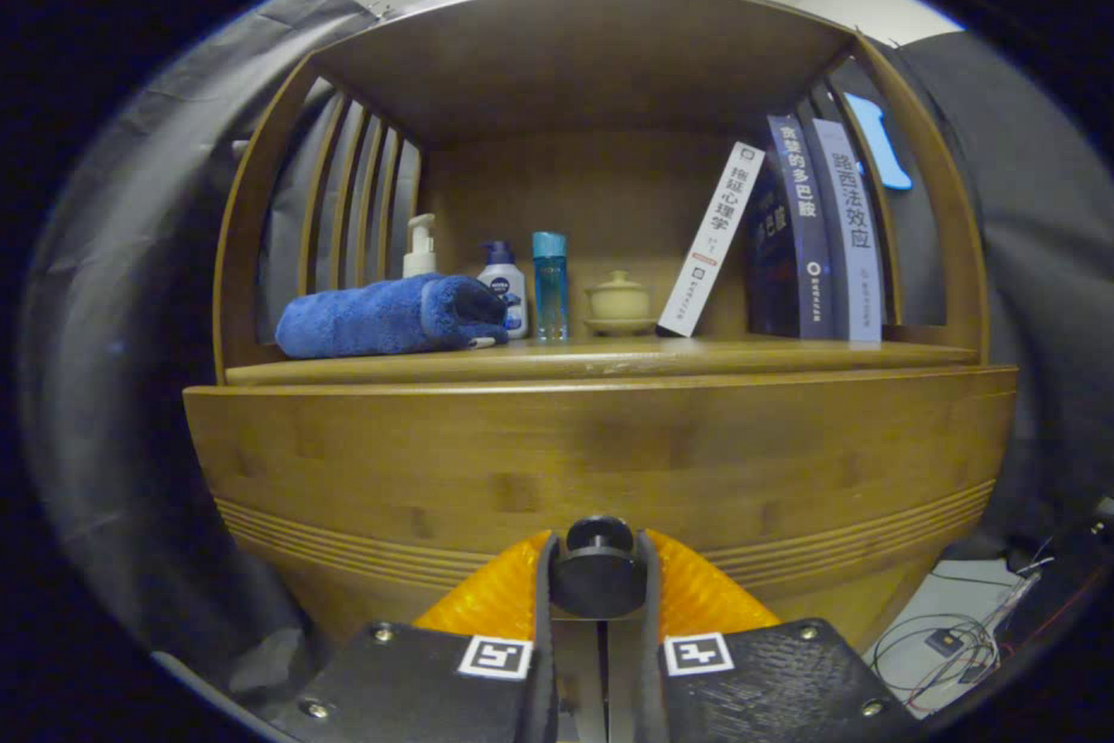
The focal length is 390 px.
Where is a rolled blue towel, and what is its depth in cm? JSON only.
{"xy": [383, 316], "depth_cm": 22.9}
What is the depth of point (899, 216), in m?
0.54
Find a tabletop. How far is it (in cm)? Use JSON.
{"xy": [606, 359], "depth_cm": 17.5}
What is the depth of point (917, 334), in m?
0.24
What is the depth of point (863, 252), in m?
0.26
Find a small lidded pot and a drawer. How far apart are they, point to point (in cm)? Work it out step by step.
Small lidded pot: at (618, 300), depth ≈ 41.3 cm
Drawer: at (594, 467), depth ≈ 16.6 cm
Difference across the image ≈ 14.8 cm
Depth difference = 41.3 - 16.6 = 24.7 cm
Distance = √(difference across the image² + depth difference²) = √(14.8² + 24.7²) = 28.8 cm
